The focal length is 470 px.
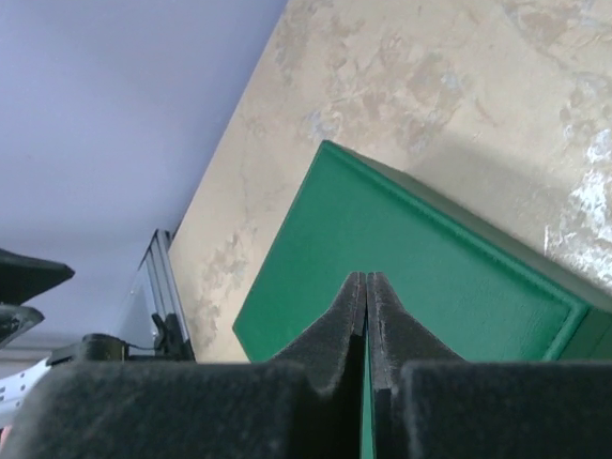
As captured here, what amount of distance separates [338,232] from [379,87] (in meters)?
0.204

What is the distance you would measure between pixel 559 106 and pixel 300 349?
0.925ft

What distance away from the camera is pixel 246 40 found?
0.716 m

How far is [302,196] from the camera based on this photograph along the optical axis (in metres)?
0.352

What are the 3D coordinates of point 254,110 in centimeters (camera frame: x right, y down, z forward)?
(-7.0, -16.5, 66.2)

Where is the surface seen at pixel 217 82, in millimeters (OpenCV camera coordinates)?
(-133, -226, 741)

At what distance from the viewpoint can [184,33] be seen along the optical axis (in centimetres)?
68.5

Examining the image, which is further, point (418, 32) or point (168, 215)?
point (168, 215)

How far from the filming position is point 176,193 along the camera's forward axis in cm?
83.1

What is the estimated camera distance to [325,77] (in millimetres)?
528

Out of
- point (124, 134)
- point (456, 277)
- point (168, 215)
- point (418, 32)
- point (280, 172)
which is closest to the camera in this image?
point (456, 277)

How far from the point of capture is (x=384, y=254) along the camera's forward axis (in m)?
0.266

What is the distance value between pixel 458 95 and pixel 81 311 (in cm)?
80.4

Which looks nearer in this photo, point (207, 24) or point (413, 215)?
point (413, 215)

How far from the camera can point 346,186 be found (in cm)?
30.9

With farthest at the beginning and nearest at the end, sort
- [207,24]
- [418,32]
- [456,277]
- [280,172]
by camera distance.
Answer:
[207,24] > [280,172] > [418,32] > [456,277]

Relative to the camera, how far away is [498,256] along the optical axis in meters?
0.208

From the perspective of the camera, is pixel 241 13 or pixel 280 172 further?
pixel 241 13

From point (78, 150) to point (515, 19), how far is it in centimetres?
63.4

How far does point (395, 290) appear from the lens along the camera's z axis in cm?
25.2

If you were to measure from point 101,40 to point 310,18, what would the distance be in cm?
28.6

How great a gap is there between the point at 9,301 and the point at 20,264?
43 mm

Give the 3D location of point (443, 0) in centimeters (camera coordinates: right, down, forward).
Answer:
(12.1, -20.2, 39.6)
